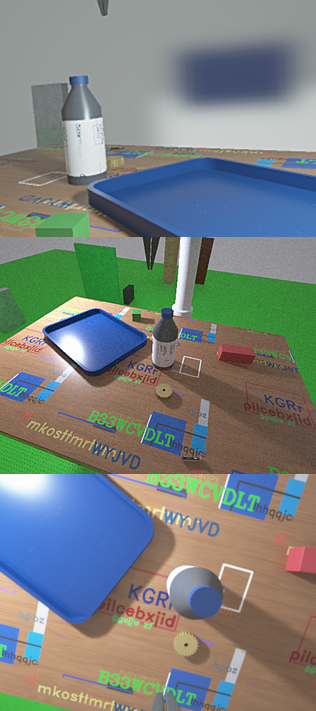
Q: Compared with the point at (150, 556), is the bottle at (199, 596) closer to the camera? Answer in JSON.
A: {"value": true}
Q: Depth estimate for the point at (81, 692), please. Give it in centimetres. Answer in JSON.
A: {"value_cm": 39.6}
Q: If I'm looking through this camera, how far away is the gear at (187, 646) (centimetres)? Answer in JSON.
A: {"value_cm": 36.6}
